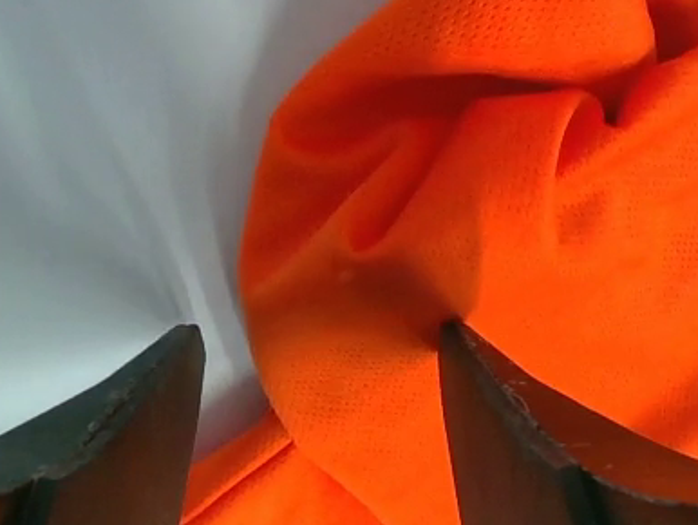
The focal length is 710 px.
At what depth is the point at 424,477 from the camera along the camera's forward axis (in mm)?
171

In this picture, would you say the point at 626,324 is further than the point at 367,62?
Yes

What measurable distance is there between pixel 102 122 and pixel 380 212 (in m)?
0.06

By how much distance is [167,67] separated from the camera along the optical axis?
12.6 cm

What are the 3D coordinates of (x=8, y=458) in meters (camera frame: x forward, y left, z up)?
(0.079, 0.039, -0.022)

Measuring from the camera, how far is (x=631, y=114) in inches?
5.56

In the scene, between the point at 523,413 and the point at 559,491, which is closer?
the point at 559,491

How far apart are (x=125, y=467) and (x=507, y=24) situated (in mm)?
94

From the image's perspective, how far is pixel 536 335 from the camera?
0.532ft

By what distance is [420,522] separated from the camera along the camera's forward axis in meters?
0.18

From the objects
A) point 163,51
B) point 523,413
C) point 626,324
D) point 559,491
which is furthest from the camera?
point 626,324

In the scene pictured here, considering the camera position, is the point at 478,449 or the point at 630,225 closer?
the point at 478,449

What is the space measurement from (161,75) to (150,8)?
0.01m

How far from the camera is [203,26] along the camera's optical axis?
0.410 ft

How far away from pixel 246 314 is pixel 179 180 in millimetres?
31

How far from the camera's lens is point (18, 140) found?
0.12 m

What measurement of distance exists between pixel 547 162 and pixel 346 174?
38 mm

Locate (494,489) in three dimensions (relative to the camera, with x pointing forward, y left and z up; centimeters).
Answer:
(10.8, -2.2, -3.4)

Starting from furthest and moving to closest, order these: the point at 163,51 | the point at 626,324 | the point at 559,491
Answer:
the point at 626,324, the point at 163,51, the point at 559,491

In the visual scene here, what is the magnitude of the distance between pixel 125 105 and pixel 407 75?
0.05 m

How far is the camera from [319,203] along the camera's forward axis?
14.3 centimetres

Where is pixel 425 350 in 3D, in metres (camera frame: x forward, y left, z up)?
(0.152, -0.016, -0.018)

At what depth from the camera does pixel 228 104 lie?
0.440ft
